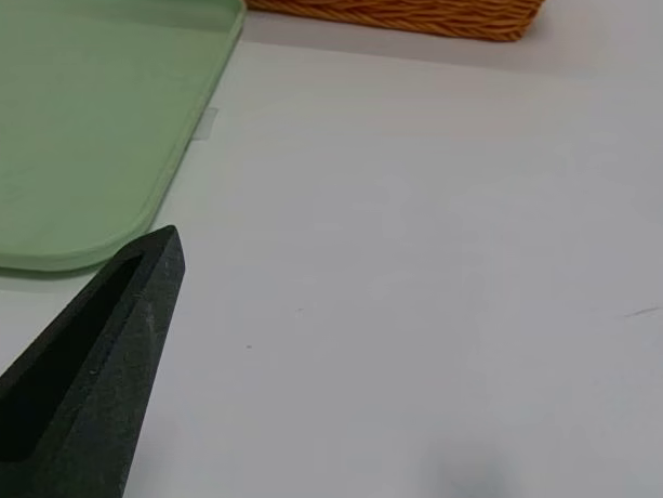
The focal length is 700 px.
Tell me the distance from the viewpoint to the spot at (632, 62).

It's roughly 45.3cm from the lens.

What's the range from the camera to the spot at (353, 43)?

I'd estimate 44.2cm.

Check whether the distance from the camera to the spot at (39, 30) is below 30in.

Yes

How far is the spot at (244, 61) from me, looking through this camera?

Somewhere near 41.3cm.

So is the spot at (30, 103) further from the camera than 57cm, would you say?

No

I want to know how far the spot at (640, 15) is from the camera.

Around 52.2cm.

